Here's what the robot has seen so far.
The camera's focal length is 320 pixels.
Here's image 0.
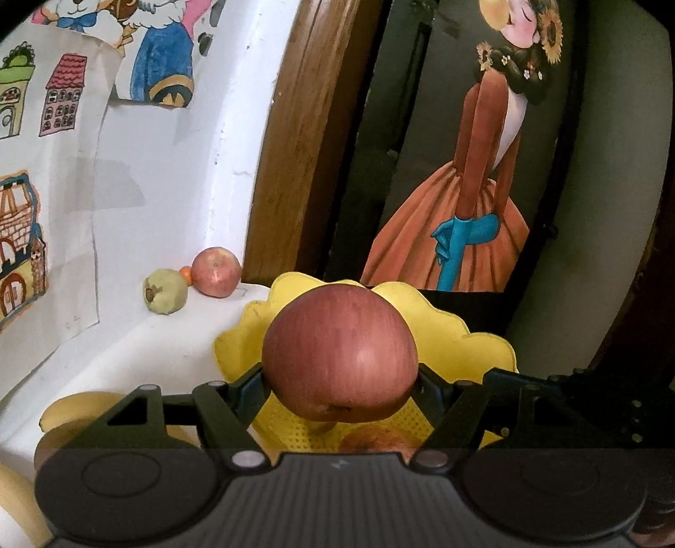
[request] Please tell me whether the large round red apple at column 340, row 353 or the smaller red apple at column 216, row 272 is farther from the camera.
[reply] the smaller red apple
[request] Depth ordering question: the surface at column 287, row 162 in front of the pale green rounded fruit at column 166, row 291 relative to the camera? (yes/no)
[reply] no
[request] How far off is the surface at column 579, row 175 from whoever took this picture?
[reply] 0.987 meters
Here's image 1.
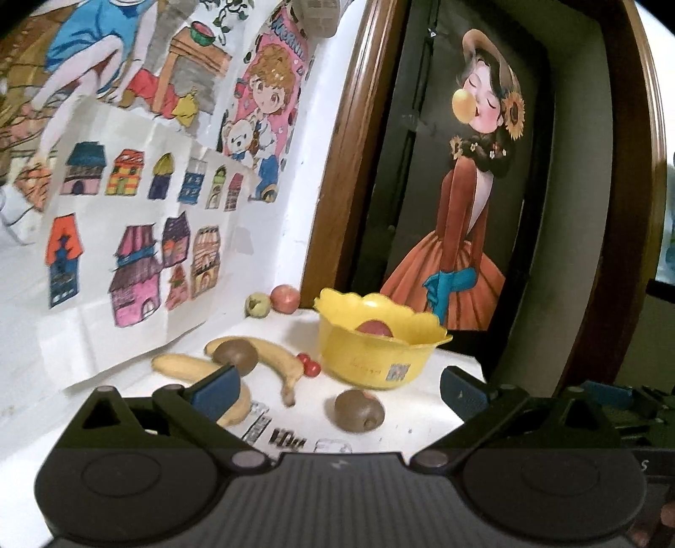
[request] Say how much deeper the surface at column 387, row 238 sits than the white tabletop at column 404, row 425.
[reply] 0.581 meters
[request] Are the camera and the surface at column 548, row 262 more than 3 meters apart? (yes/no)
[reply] no
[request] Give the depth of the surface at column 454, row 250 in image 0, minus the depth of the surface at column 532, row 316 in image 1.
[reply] -0.587 meters
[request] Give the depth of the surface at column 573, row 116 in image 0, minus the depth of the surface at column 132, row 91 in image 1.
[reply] 0.549 meters
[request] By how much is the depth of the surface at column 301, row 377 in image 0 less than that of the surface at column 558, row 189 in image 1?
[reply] 1.174 meters
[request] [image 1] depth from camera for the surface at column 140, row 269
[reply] 0.297 meters
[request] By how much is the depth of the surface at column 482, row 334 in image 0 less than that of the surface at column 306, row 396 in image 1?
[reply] 0.145 meters
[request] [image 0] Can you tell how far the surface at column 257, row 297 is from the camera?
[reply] 0.416 meters
